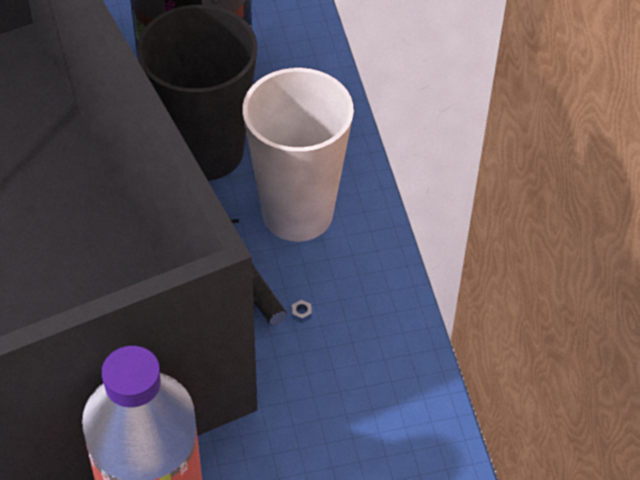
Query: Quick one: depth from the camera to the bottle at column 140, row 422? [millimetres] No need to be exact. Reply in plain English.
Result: Roughly 770 millimetres.
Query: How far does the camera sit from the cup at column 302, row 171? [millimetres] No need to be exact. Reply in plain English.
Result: The cup at column 302, row 171 sits about 940 millimetres away.
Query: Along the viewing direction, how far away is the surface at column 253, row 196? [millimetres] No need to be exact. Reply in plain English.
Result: It's roughly 1039 millimetres from the lens.
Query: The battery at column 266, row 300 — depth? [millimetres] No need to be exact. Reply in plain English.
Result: 969 millimetres from the camera.
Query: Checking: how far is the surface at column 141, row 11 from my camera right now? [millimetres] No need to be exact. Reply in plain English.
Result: Close to 1028 millimetres.
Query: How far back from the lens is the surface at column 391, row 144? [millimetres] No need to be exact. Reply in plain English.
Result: 2095 millimetres, roughly.
